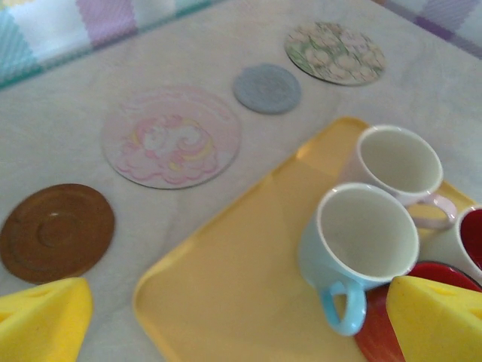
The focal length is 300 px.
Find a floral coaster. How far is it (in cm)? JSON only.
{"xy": [334, 53], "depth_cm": 52.6}
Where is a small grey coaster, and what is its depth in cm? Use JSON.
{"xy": [267, 88], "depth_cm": 45.5}
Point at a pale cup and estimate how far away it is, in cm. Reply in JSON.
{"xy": [399, 167], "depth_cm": 30.7}
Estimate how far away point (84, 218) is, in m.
0.315
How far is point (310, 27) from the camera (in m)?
0.562
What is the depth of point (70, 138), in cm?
37.8
